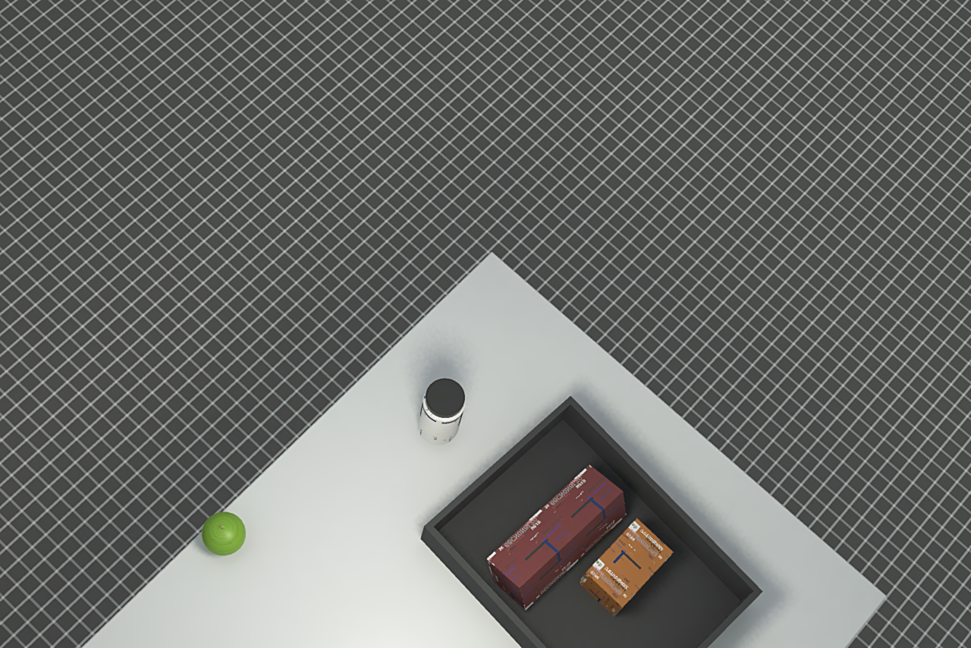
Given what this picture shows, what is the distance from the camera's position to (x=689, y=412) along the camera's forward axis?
3184mm

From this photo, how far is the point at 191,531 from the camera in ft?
9.763

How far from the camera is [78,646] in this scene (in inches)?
113.02

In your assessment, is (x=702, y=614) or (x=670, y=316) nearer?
(x=702, y=614)

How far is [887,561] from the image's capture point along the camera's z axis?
10.196 ft

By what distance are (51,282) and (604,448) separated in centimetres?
139.6

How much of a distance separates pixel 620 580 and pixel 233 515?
22.28 inches

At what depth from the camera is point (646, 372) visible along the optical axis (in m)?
3.207

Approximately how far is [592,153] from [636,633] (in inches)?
56.22

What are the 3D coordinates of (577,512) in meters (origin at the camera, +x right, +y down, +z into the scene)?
(0.134, 0.274, 2.208)

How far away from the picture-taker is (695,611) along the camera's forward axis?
225.4 cm

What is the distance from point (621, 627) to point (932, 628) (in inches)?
43.31

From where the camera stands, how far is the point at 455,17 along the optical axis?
11.444 feet

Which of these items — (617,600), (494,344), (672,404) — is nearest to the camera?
(617,600)

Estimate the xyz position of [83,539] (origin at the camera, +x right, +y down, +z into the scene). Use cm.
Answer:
(-77.8, 41.8, 294.7)

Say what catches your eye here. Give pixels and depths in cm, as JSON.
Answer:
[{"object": "jar", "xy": [441, 411], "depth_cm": 218.6}]

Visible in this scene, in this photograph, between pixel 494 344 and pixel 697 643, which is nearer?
pixel 697 643

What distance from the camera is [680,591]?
226.3cm
